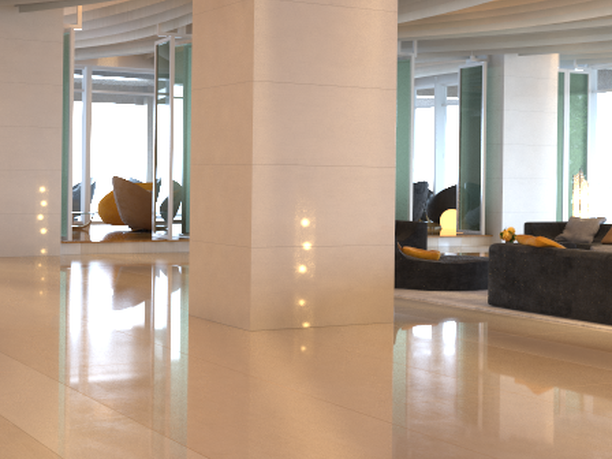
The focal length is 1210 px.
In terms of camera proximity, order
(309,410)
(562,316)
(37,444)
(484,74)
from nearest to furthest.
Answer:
(37,444) → (309,410) → (562,316) → (484,74)

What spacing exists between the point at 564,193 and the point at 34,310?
14455mm

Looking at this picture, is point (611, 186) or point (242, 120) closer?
point (242, 120)

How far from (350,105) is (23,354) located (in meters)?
3.14

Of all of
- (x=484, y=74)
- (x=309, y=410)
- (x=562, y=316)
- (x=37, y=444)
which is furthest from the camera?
(x=484, y=74)

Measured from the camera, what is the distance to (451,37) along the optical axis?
63.7ft

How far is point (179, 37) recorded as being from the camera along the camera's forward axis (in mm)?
19554

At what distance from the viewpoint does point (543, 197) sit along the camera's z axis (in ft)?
73.1

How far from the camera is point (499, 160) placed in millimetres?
21948

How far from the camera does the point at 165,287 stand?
1301cm

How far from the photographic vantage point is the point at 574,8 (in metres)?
16.7

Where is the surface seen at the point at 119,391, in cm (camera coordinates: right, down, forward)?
(-97, 85, 661)

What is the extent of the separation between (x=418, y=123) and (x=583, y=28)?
1047 cm

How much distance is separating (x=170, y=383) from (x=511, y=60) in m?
16.1

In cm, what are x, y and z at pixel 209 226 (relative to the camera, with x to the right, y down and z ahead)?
(-76, -3, 992)

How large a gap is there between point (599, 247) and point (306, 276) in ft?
8.12

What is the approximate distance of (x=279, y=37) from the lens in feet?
30.3

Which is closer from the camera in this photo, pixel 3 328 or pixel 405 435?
pixel 405 435

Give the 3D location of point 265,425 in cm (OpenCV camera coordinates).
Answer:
(-18, 90, 566)

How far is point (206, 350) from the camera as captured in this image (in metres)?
8.19

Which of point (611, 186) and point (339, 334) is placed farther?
point (611, 186)

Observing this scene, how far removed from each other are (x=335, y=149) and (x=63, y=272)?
6.50m

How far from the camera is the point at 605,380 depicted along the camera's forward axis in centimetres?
685
